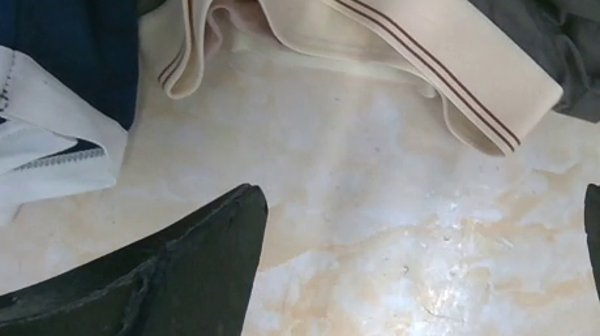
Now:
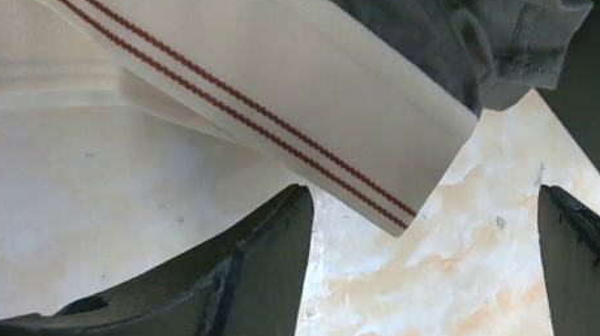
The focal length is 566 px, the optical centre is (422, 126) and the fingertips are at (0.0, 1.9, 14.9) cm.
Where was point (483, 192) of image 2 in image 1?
[580, 184]
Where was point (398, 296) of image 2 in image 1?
[509, 246]
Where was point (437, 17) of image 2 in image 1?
[544, 32]
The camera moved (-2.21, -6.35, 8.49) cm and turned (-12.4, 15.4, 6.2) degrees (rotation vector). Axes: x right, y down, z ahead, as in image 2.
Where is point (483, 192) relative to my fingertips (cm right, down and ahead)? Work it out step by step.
Same point in image 1: (580, 184)
Lens distortion: small
Corrected for the turn = (580, 184) rotated by (12.4, -15.4, -6.2) degrees = (423, 52)
Shift in y = 52 − 192 = -140 px
Pixels from centre = 52 − 126 = -74 px
Depth = (focal length × move down − pixels from centre × move ahead) ÷ shift = (566 × (-6.35) − (-74) × 8.49) ÷ (-140) = (-3594.1 − (-628.26)) ÷ (-140) = -2965.84 ÷ (-140) = 21.2 cm
Right of the camera = (x − centre x) × depth ÷ focal length = (483 − 422) × 21.2 ÷ 566 = 2.3 cm
Down from the camera = (y − centre y) × depth ÷ focal length = (192 − 126) × 21.2 ÷ 566 = 2.5 cm
Offset = (right, down, depth) − fingertips = (2.3, 2.5, 21.2) − (0.0, 1.9, 14.9) = (2.3, 0.6, 6.3) cm
Between the fingers? no
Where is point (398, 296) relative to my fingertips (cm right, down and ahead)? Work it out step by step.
Same point in image 1: (509, 246)
Lens distortion: small
Corrected for the turn = (509, 246) rotated by (12.4, -15.4, -6.2) degrees = (361, 119)
Shift in y = 119 − 296 = -177 px
Pixels from centre = 119 − 126 = -7 px
Depth = (focal length × move down − pixels from centre × move ahead) ÷ shift = (566 × (-6.35) − (-7) × 8.49) ÷ (-177) = (-3594.1 − (-59.43)) ÷ (-177) = -3534.67 ÷ (-177) = 20.0 cm
Right of the camera = (x − centre x) × depth ÷ focal length = (398 − 422) × 20.0 ÷ 566 = -0.8 cm
Down from the camera = (y − centre y) × depth ÷ focal length = (296 − 126) × 20.0 ÷ 566 = 6.0 cm
Offset = (right, down, depth) − fingertips = (-0.8, 6.0, 20.0) − (0.0, 1.9, 14.9) = (-0.8, 4.1, 5.1) cm
Between the fingers? no
